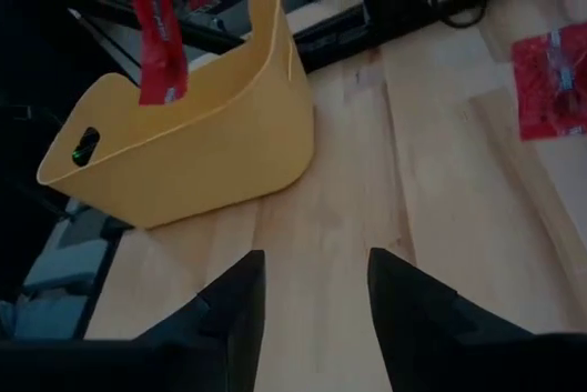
The alignment correction needed for the red packet at [570, 104] in the end effector's frame is 20 cm to the right and 3 cm up.
The straight-line distance between the gripper tips and the yellow bin at [195, 154] is 21 cm.
Only counting the approach direction, the red packet at [570, 104] is forward of the fingertip plane by 17 cm.
